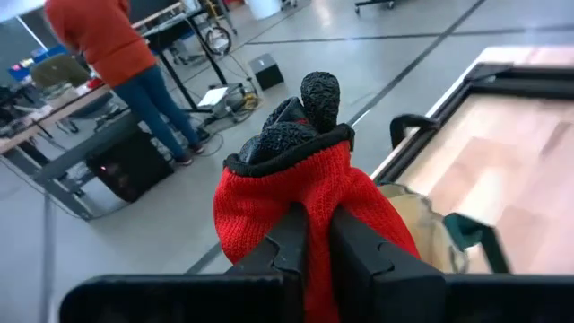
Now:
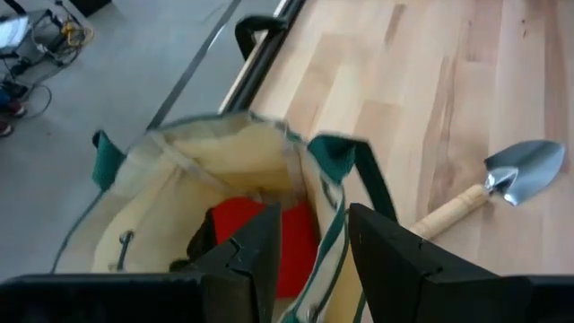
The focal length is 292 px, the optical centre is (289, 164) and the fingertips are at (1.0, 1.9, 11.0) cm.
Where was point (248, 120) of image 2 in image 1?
[401, 191]
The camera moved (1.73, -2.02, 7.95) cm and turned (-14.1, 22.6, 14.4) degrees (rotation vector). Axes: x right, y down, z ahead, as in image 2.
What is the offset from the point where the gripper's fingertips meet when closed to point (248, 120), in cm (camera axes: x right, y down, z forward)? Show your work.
In image 1: (401, 191)
Lens distortion: small
Without the rotation = (401, 191) rotated by (14.1, -22.6, -14.4) degrees = (276, 106)
Disparity in x = 276 - 248 = 28 px
Pixels from centre = 276 - 289 = -13 px
Depth = (focal length · move right - pixels from centre · move ahead) / disparity = (292 · 1.73 - (-13) · 7.95) / 28 = (505.16 - (-103.35)) / 28 = 608.51 / 28 = 21.7 cm
Right of the camera = (x - centre x) · depth / focal length = (248 - 289) · 21.7 / 292 = -3.0 cm
Down from the camera = (y - centre y) · depth / focal length = (120 - 164) · 21.7 / 292 = -3.3 cm
From the fingertips = (right, down, depth) - fingertips = (-3.0, -3.3, 21.7) - (1.0, 1.9, 11.0) = (-4.0, -5.2, 10.7) cm
Would closing now pinch that exact spot? no
